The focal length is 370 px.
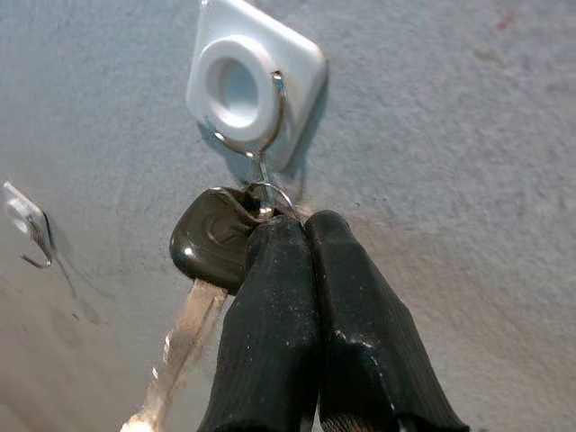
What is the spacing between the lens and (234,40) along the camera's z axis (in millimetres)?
101

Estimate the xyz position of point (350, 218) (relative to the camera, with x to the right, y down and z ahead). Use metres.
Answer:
(0.021, 0.002, 0.120)

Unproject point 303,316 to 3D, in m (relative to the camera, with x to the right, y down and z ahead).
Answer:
(0.003, 0.017, 0.061)

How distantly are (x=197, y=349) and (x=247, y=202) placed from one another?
0.160 ft

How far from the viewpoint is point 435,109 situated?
0.298 feet

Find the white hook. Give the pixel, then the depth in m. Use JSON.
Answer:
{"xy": [256, 86], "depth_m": 0.106}

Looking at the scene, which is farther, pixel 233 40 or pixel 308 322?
pixel 233 40

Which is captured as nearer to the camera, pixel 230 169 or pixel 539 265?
pixel 539 265

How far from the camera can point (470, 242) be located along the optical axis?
0.341 ft

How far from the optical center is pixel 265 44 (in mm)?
101

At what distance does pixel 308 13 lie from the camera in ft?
0.312

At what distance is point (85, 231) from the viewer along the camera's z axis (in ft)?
0.771

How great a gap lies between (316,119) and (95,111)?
11.5 centimetres

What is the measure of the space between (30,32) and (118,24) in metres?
0.066

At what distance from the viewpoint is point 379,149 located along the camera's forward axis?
0.340ft

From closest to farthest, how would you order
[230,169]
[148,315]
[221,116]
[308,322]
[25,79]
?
[308,322] < [221,116] < [230,169] < [25,79] < [148,315]

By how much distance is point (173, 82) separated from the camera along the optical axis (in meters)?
0.132

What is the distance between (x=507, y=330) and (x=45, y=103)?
8.94 inches

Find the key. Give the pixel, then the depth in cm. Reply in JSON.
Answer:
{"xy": [211, 244], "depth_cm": 11.0}
